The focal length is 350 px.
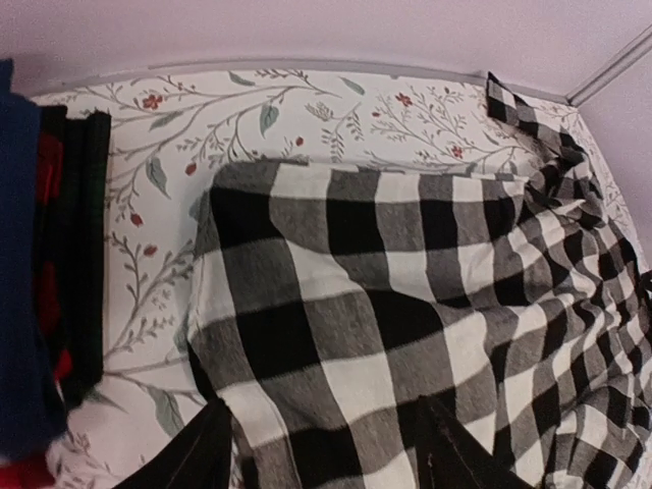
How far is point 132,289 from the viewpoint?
0.186 metres

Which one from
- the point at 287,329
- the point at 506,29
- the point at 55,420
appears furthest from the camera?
the point at 506,29

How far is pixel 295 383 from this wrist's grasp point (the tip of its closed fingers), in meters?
0.093

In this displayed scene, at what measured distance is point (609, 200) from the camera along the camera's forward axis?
0.458 meters

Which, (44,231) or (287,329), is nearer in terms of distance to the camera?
(44,231)

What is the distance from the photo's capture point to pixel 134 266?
191mm

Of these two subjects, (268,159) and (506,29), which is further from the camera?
(506,29)

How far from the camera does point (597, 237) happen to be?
1.198ft

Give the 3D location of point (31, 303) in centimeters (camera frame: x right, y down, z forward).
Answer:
(-11.3, 2.5, 10.1)

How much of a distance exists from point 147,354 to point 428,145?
291mm

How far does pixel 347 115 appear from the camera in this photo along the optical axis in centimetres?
29.1

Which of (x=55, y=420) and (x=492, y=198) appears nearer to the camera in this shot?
(x=55, y=420)

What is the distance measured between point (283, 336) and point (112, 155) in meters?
0.170

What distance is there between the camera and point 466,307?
0.842 feet

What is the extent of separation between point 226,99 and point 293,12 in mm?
99

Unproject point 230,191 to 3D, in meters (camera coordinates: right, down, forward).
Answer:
(-0.057, -0.030, 0.209)

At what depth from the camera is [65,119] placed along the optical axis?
0.580 feet

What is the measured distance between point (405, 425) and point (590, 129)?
0.736m

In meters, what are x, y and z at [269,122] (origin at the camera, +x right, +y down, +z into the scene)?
(-0.042, -0.092, 0.261)

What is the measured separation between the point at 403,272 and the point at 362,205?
5.6 centimetres

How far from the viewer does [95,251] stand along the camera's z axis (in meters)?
0.166

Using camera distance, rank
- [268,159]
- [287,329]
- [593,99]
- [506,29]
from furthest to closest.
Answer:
[593,99] → [506,29] → [268,159] → [287,329]

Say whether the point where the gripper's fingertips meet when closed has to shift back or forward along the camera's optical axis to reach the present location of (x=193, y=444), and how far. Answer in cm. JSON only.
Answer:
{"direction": "back", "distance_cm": 2.8}

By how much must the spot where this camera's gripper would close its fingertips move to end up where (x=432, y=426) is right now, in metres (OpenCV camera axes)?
(0.027, -0.005, -0.018)

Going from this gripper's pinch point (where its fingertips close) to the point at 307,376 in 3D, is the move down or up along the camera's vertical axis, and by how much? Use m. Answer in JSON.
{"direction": "down", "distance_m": 0.024}

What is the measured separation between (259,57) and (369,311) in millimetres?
251

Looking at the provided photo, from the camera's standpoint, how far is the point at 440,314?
20.6cm
